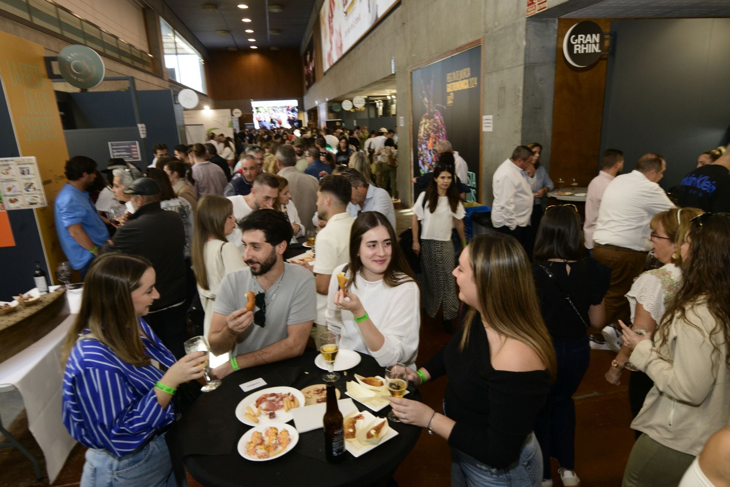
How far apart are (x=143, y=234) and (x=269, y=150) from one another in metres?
5.19

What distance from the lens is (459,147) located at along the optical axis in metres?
7.27

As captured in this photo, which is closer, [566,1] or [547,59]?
[566,1]

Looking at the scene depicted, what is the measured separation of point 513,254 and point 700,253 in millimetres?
846

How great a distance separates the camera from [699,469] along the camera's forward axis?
36.5 inches

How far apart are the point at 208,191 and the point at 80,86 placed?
2243 mm

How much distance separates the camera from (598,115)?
545cm

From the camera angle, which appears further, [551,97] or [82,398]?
[551,97]

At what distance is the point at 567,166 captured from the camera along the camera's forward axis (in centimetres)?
556

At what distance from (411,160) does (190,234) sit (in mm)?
6583

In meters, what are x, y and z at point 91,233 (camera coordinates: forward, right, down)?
(4.06, -2.64, -0.10)

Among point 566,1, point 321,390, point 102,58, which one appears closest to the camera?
point 321,390

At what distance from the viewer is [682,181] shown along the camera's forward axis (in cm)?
432

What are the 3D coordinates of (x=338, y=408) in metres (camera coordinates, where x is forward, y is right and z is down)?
(1.66, -0.10, 0.65)

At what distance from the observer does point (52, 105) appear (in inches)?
193

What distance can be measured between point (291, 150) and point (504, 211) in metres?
2.84

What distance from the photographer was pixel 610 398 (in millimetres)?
3301

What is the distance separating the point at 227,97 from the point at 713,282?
99.4ft

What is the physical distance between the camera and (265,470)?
1.49 meters

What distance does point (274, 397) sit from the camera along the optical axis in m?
1.86

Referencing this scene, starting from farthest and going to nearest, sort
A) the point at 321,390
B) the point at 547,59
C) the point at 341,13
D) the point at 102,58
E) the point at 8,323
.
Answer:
the point at 341,13
the point at 102,58
the point at 547,59
the point at 8,323
the point at 321,390

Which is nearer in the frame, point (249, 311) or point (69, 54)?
point (249, 311)

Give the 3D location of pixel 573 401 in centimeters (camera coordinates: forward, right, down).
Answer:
(240, 119, 90)
